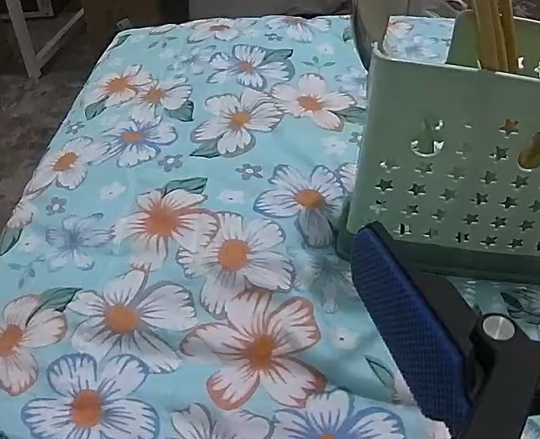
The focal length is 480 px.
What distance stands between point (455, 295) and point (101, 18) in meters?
1.39

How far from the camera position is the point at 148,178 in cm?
32.4

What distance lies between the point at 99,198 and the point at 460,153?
0.23 m

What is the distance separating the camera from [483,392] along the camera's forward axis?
0.07m

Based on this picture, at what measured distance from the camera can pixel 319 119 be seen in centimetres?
36.6

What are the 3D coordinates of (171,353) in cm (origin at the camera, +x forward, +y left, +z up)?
(24.1, 4.8, -7.2)

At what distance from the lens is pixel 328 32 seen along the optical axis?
44.8 centimetres

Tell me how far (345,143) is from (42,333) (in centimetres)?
24.0

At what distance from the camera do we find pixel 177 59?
1.427 feet

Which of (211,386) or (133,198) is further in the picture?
(133,198)

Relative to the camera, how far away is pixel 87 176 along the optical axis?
33.1 centimetres

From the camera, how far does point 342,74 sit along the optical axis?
40.5 centimetres

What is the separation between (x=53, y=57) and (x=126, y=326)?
4.672 ft

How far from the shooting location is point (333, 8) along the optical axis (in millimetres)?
1478

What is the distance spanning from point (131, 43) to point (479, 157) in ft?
1.30

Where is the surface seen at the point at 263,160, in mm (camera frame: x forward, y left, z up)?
(333, 4, 41)

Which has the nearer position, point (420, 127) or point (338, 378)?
point (420, 127)

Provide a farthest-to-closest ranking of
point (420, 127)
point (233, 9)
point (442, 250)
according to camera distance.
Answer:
point (233, 9) > point (442, 250) > point (420, 127)

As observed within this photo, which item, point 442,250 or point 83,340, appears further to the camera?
point 442,250

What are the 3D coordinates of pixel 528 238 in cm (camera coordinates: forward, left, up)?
(25.7, -15.6, -2.1)

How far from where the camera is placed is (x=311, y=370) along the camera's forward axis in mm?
242

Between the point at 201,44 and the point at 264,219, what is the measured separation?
0.778ft

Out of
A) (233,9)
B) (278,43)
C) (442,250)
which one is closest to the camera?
(442,250)
